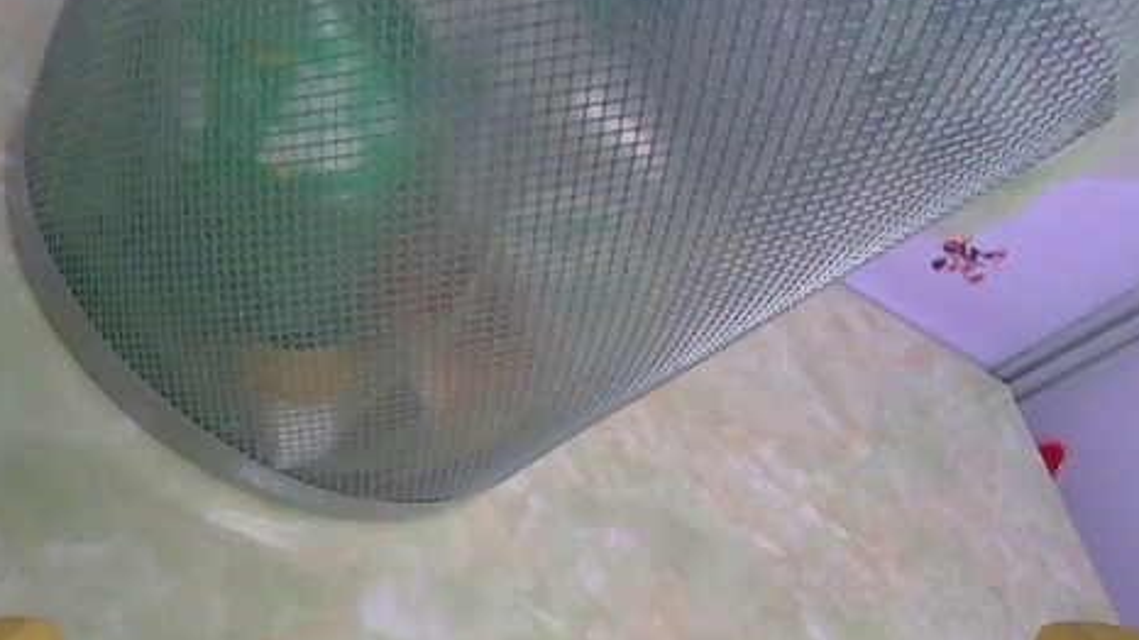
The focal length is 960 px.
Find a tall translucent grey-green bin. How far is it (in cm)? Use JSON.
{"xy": [558, 94], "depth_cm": 19.1}
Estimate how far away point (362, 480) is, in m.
0.29
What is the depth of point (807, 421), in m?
0.54
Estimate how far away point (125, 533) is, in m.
0.25
